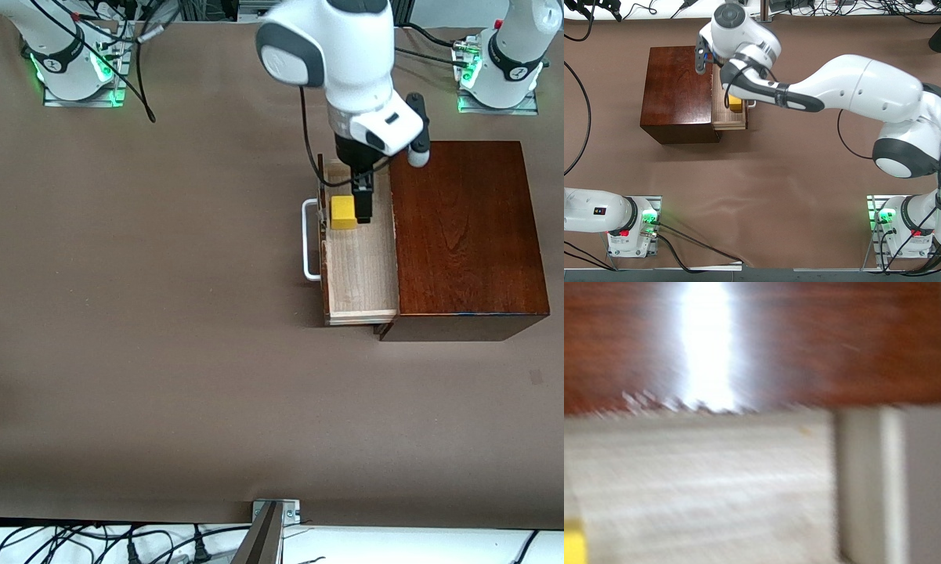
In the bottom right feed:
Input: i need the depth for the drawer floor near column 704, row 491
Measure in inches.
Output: about 13 inches
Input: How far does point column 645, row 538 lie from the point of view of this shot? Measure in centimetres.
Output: about 30 centimetres
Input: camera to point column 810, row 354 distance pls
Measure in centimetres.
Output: about 25 centimetres
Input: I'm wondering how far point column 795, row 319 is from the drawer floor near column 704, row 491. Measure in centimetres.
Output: about 13 centimetres
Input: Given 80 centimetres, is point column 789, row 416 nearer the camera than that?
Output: yes
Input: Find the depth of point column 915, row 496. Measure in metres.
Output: about 0.52 metres
